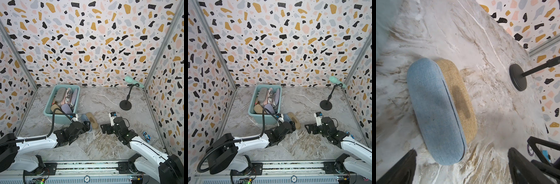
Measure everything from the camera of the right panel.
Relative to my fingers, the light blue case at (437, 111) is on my left.
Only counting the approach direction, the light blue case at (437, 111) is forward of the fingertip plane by 2.4 in.
